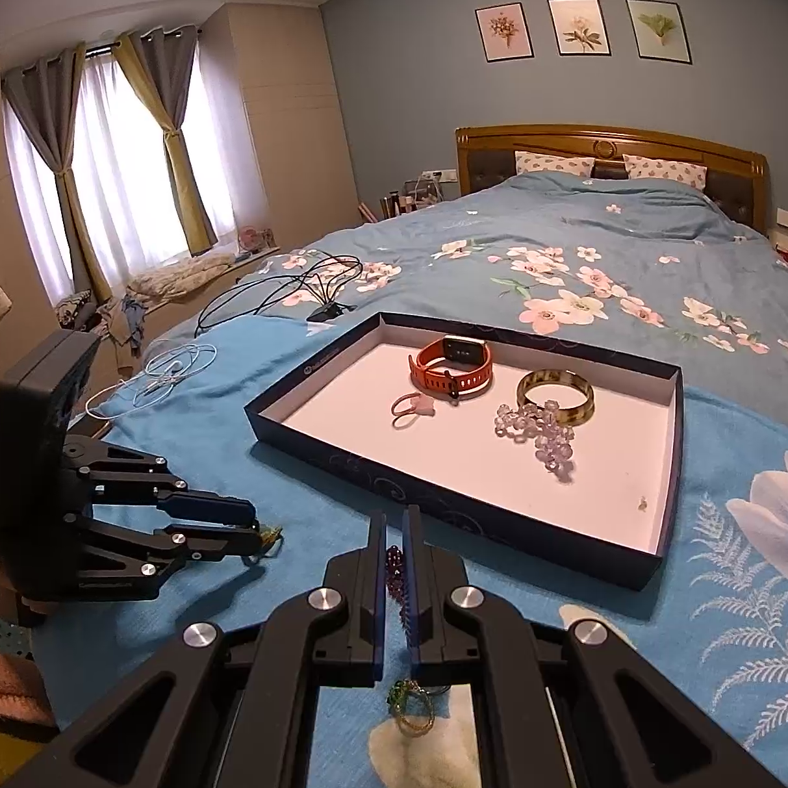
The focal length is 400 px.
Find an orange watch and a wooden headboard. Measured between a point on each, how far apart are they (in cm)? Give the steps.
Orange watch: pixel (458, 351), depth ≈ 34.7 cm
Wooden headboard: pixel (477, 160), depth ≈ 194.2 cm
Offset in the image plane ≈ 155.7 cm
Depth offset = 194.2 − 34.7 = 159.5 cm
Straight-line distance = √(offset in the image plane² + depth offset²) = √(155.7² + 159.5²) = 222.9 cm
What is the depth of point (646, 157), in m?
1.339
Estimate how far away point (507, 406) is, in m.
0.286
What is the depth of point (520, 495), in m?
0.229
